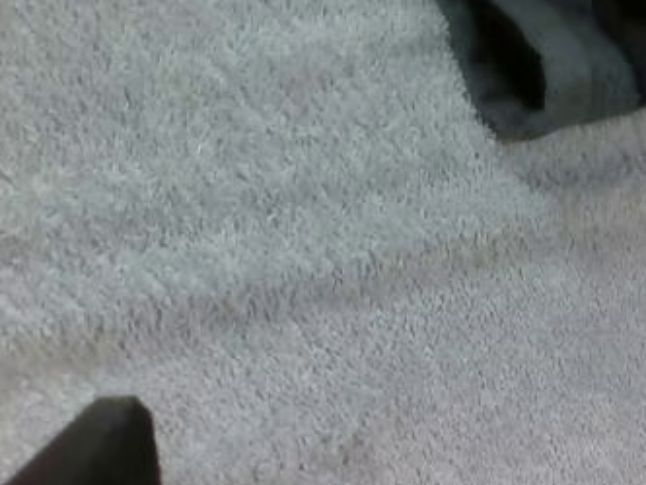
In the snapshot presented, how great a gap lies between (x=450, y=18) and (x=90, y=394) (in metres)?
0.164

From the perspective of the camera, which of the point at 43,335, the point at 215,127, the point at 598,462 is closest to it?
the point at 43,335

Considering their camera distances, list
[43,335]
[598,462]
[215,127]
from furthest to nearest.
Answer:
[598,462], [215,127], [43,335]

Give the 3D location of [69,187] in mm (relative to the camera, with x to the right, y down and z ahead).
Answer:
(-64, -14, 305)

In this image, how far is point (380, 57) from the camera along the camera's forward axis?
35.8 cm

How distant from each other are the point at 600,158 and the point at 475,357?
3.45 inches

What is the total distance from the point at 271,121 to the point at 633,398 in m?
0.148

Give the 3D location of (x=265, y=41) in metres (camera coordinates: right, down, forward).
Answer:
(-0.017, -0.058, 0.340)

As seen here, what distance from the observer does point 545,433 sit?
35.9 centimetres

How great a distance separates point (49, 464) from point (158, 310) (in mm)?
219

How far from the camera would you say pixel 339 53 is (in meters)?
0.351

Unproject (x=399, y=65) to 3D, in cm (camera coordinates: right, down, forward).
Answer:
(2.4, -5.4, 36.1)

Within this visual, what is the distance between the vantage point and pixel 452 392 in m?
0.347

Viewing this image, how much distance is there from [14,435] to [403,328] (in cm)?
11.2

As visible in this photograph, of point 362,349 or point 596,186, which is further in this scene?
point 596,186

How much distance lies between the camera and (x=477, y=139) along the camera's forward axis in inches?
14.54

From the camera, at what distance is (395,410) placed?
336mm

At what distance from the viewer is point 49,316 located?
296 mm

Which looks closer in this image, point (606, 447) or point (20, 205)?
point (20, 205)

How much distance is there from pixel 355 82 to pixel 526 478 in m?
0.128

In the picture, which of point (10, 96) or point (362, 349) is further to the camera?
point (362, 349)

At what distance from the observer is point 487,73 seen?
375 millimetres

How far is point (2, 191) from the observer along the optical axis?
0.974 ft
